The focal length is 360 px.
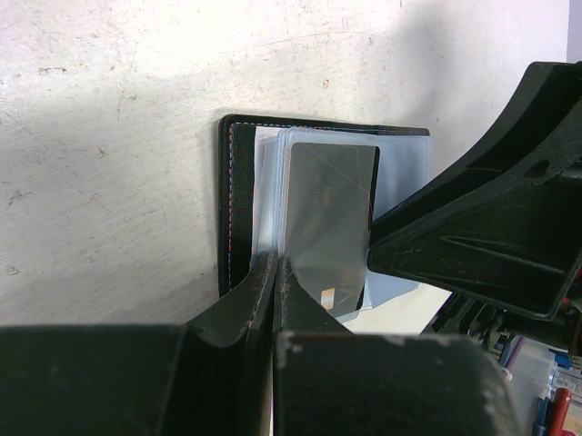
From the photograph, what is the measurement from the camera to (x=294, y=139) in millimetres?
139

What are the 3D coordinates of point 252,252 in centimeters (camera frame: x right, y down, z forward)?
(-1.5, 1.2, 14.3)

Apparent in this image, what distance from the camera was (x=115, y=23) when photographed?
105 mm

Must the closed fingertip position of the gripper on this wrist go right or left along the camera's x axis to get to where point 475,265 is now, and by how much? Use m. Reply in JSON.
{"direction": "right", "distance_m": 0.090}

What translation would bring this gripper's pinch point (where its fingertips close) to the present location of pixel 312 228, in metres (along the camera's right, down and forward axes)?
(0.015, -0.014, 0.007)

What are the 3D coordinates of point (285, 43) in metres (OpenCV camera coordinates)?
(-0.002, -0.075, 0.148)

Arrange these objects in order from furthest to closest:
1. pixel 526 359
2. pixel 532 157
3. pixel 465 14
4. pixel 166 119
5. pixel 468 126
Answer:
1. pixel 526 359
2. pixel 468 126
3. pixel 465 14
4. pixel 532 157
5. pixel 166 119

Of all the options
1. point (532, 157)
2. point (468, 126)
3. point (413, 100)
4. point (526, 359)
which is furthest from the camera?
point (526, 359)

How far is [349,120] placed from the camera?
18.3 centimetres

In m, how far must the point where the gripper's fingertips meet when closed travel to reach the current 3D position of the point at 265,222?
0.019

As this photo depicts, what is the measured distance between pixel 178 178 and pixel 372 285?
12.1 cm

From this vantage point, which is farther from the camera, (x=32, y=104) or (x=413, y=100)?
(x=413, y=100)

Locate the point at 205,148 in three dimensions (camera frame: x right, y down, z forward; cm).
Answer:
(-3.0, -2.7, 13.0)

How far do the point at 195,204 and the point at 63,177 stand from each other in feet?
0.139

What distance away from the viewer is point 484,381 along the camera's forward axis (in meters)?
0.031

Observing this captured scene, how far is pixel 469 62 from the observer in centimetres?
26.8

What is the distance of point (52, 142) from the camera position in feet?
0.321

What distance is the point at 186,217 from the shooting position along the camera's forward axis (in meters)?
0.128

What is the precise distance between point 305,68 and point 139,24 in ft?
0.238

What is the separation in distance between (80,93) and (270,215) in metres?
0.075

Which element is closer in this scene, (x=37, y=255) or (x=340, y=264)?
(x=37, y=255)

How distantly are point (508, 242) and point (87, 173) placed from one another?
0.539ft

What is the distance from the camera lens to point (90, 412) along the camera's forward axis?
0.097ft

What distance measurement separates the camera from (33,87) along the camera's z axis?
9.3 cm

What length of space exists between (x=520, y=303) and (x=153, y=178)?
0.528ft

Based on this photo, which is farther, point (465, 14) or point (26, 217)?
point (465, 14)

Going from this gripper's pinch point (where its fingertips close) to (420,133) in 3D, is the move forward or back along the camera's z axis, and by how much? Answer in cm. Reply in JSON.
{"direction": "forward", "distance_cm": 6.7}
